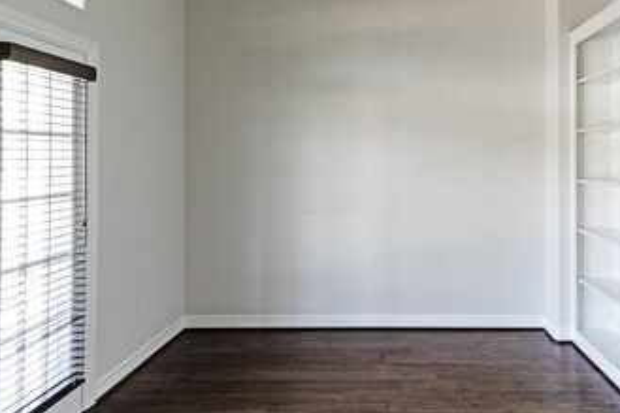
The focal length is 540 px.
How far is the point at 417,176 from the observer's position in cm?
411

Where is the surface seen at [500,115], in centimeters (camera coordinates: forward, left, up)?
(397, -147, 70)

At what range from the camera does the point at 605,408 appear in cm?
281

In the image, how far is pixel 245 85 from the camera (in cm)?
427

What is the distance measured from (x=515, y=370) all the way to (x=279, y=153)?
2279mm

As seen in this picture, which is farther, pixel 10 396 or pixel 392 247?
pixel 392 247

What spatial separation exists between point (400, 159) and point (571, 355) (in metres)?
1.83

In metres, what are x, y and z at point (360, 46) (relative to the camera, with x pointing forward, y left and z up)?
(4.10, -0.41, 1.25)

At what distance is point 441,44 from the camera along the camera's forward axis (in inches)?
158

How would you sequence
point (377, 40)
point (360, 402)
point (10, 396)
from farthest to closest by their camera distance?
1. point (377, 40)
2. point (360, 402)
3. point (10, 396)

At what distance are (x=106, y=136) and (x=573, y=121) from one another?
2.97 m

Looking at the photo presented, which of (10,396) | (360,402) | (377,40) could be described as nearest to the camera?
(10,396)

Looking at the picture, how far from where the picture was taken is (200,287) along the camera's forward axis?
4.47m

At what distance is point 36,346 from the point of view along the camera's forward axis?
277 centimetres

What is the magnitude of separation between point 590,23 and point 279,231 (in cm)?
268

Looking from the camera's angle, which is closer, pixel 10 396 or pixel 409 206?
pixel 10 396

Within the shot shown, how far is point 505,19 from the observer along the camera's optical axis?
12.8 ft

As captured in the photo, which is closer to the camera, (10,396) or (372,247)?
(10,396)

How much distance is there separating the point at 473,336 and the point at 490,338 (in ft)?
0.41

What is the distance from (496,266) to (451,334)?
2.02 feet

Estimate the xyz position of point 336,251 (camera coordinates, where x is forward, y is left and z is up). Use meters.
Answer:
(4.27, -0.23, -0.34)

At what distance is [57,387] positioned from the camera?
9.74ft

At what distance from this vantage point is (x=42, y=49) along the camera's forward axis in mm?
2691
